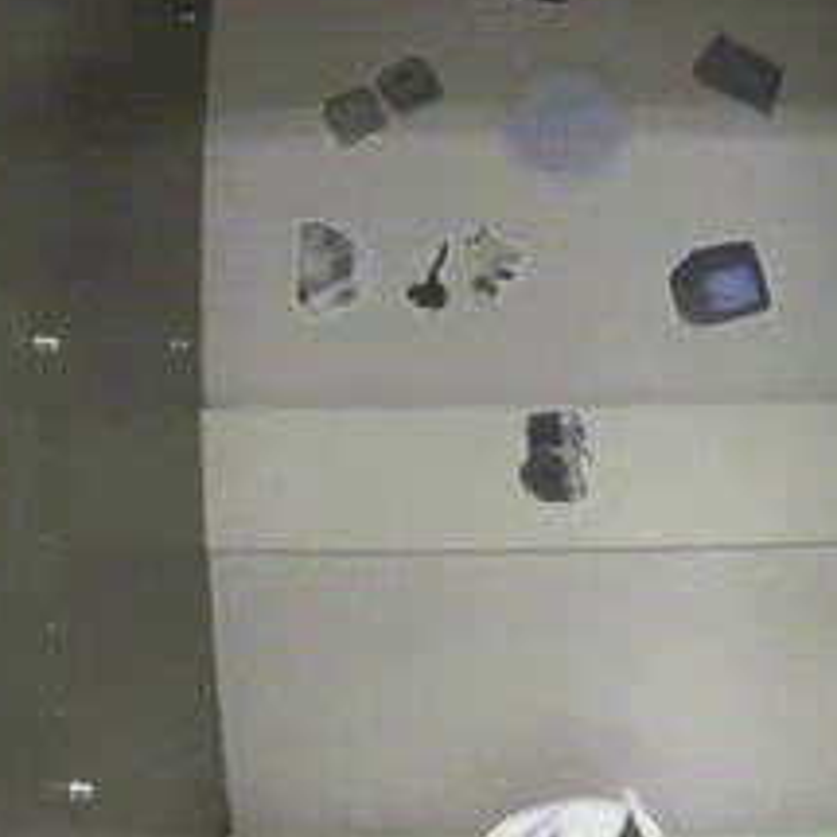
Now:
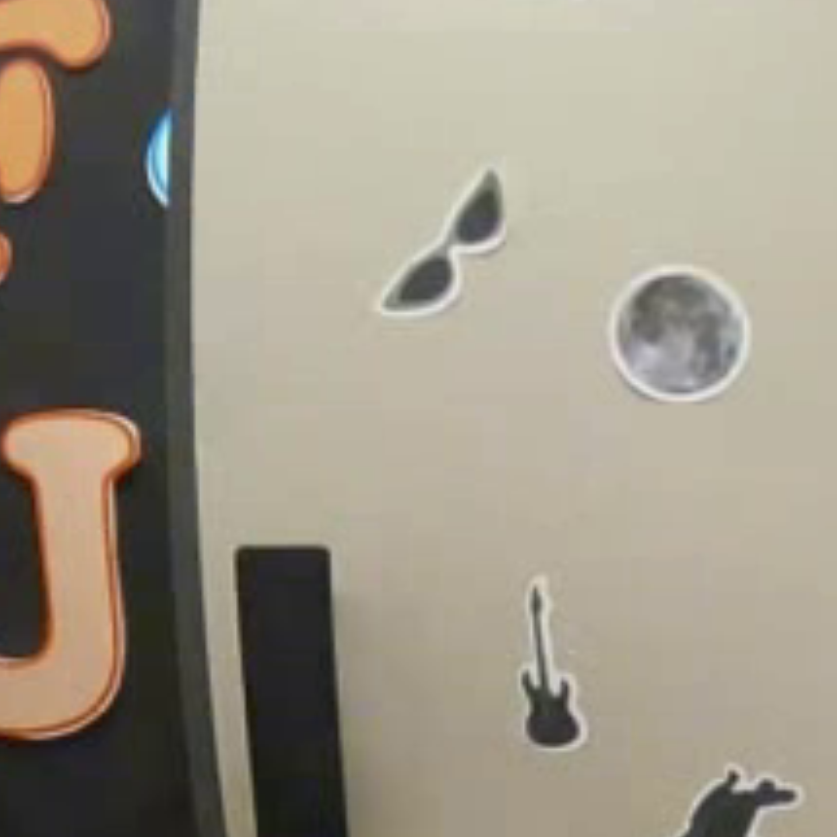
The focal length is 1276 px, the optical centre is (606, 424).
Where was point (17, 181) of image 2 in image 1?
out of view
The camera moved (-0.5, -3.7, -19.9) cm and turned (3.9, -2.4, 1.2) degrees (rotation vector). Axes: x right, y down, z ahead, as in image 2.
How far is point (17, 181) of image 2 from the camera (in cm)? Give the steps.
Match in image 1: out of view, so can't triangulate
Estimated depth ≈ 95.7 cm
